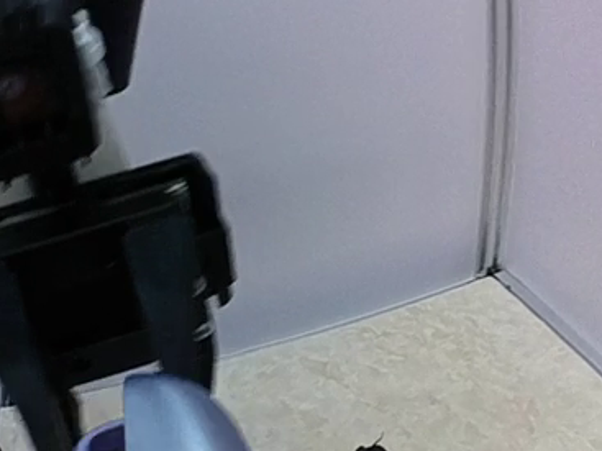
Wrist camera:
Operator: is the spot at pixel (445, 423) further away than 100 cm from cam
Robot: no
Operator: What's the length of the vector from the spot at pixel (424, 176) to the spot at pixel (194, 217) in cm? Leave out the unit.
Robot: 59.8
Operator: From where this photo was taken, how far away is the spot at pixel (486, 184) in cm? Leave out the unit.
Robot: 78.7
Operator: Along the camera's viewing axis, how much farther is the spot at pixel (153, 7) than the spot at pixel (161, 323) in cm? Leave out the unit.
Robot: 37.6
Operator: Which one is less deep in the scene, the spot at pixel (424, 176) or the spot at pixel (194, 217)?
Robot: spot at pixel (194, 217)
